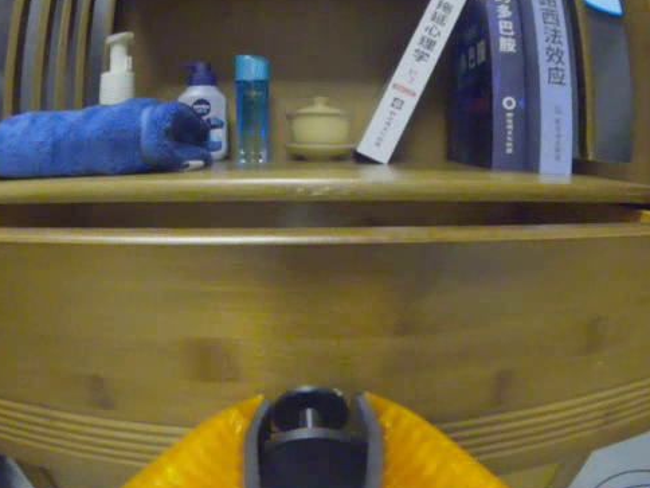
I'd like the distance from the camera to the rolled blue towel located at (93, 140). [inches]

Roughly 10.8 inches.

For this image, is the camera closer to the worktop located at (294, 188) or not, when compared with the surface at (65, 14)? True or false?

True

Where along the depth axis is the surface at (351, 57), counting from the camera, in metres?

0.545 metres, roughly.

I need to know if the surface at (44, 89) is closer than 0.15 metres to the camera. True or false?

False

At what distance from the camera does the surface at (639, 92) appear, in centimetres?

Its depth is about 25.7 centimetres.

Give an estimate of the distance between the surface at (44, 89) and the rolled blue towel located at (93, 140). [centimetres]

Best guess: 16.8 centimetres.

